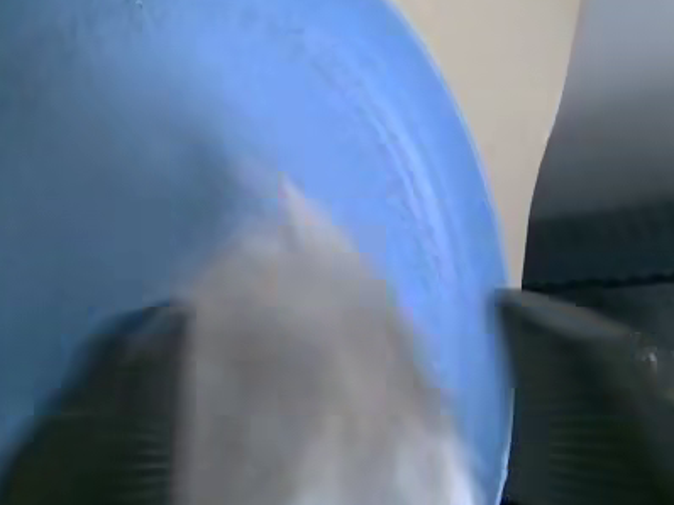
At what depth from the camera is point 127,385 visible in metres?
0.073

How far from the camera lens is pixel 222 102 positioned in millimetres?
177

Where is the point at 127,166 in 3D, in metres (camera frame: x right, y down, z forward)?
(-0.048, -0.020, 0.148)

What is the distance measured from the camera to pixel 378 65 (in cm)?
23.2

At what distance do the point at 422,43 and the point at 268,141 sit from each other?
0.122 metres

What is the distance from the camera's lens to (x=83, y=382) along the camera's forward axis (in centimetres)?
7.3

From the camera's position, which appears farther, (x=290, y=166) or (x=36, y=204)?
(x=290, y=166)

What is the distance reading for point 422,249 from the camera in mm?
233

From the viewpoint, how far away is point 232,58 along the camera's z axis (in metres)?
0.187

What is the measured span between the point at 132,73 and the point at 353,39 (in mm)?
92

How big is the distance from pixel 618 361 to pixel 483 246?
7.18 inches

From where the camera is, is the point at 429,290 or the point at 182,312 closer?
the point at 182,312

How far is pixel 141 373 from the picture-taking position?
3.00 inches

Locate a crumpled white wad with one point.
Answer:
(320, 432)

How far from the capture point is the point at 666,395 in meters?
0.076

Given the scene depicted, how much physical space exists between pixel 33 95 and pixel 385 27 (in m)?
0.137

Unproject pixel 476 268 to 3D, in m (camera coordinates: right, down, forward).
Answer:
(0.052, 0.006, 0.257)

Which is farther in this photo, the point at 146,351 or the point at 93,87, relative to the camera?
the point at 93,87
